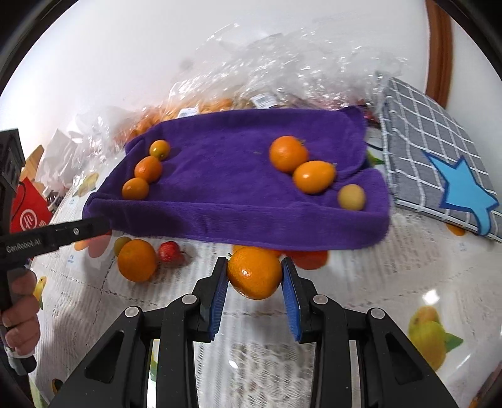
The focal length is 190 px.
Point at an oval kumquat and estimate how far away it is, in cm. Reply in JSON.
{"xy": [314, 176], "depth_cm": 17.3}
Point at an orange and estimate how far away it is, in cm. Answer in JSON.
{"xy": [255, 272], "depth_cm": 10.0}
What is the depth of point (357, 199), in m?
0.15
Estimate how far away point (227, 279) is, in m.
0.11
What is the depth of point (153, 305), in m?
0.14
